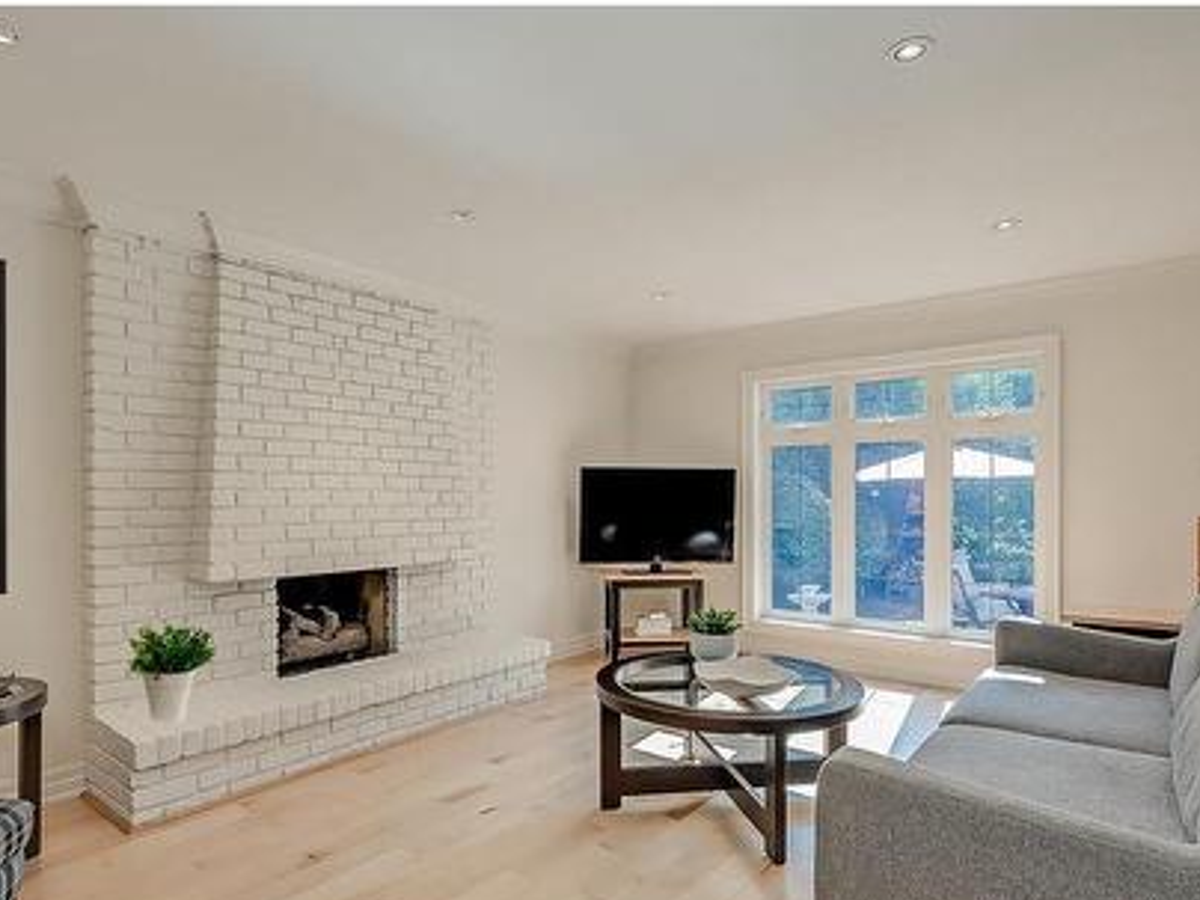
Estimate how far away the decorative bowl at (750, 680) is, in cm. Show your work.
Edges: (699, 683), (791, 671)
True size ≈ 34.3 cm
Size in pixels = √((791 − 699)² + (683 − 671)²) = 93 px
Focal length ≈ 730 px
Depth = focal length × true size / size in pixels = 730 × 34.3 / 93 = 269.2 cm
